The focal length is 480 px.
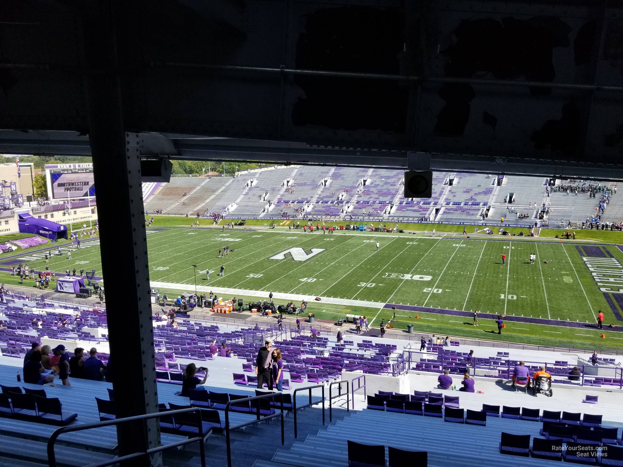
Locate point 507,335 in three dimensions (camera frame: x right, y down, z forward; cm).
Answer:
(955, 498, 2338)

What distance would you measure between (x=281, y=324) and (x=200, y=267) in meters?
16.1

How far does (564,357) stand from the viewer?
19766mm

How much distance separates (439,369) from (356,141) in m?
12.8

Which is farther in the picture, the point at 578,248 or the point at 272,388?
the point at 578,248

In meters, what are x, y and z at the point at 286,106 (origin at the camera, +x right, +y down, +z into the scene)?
(-0.28, -1.48, 5.56)

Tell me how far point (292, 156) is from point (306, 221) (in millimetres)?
54907

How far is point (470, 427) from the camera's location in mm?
9273

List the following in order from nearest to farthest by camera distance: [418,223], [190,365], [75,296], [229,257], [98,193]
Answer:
[98,193], [190,365], [75,296], [229,257], [418,223]

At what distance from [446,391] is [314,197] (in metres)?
61.3

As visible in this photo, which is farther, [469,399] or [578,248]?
[578,248]

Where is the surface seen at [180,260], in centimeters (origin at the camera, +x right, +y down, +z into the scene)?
(-1142, 236, 4166)

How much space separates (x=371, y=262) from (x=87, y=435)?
3382 centimetres

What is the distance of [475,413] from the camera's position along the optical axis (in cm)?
952

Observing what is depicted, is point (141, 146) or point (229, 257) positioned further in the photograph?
point (229, 257)

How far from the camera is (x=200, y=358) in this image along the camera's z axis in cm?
1684

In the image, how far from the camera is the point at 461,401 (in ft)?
40.4

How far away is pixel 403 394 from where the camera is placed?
12.2 metres

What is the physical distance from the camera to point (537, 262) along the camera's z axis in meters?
38.1

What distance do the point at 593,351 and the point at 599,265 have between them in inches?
743

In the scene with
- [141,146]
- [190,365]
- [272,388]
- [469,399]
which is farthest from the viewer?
[469,399]

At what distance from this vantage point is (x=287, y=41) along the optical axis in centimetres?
537

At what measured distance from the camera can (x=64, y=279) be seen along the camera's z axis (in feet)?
107
